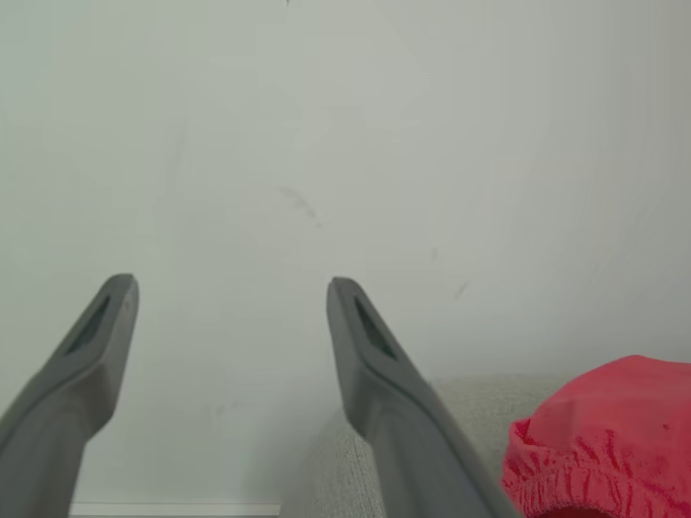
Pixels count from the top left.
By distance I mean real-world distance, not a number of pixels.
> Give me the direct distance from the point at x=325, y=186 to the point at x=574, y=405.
0.237 m
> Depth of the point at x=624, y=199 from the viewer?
0.480 m
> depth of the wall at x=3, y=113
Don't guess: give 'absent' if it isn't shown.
0.316 m
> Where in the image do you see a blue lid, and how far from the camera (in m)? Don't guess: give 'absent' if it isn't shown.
absent
